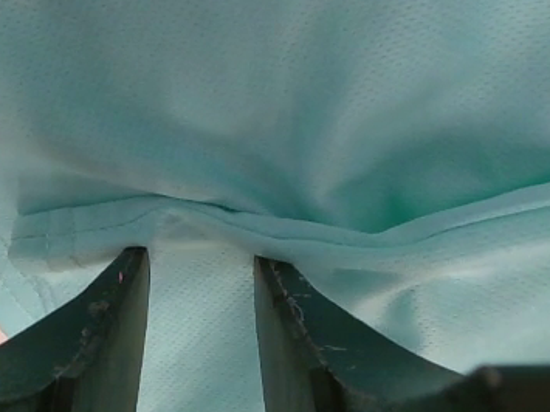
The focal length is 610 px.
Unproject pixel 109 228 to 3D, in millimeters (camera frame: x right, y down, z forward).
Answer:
(-41, 5, 146)

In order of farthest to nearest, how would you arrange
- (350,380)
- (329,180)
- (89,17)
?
1. (329,180)
2. (89,17)
3. (350,380)

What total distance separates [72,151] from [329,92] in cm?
5.9

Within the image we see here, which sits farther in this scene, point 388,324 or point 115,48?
point 388,324

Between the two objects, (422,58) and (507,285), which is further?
(507,285)

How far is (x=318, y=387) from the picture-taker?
69mm

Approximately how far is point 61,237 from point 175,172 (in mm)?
36

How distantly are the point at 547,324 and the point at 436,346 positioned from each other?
28mm

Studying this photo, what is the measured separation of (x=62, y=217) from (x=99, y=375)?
0.276ft

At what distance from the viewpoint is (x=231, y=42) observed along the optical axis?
0.121m

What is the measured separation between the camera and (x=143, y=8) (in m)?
0.116

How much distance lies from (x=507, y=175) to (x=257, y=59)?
63 millimetres

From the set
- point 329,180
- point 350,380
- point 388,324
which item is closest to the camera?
point 350,380

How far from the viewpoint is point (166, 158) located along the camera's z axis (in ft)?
0.447

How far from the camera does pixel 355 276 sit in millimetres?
150

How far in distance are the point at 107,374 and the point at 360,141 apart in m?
0.079

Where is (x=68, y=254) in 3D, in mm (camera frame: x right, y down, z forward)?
(-53, 12, 149)

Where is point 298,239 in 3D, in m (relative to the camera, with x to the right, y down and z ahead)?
(0.005, 0.007, 0.145)

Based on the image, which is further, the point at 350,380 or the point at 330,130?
the point at 330,130

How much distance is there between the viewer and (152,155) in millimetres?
135

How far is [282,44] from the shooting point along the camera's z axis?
0.400 ft

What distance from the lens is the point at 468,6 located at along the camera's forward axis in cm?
11.8

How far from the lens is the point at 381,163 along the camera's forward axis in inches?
5.50
